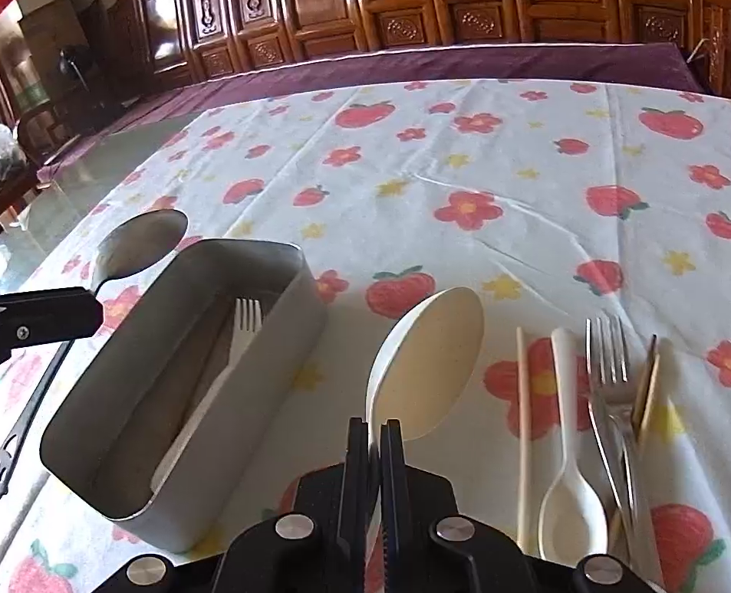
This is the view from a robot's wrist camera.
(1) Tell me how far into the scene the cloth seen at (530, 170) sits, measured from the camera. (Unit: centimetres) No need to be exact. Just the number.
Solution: 41
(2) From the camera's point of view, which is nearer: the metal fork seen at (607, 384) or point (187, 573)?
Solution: point (187, 573)
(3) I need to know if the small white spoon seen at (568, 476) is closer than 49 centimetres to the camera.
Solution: yes
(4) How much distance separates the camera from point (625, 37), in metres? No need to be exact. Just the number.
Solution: 0.92
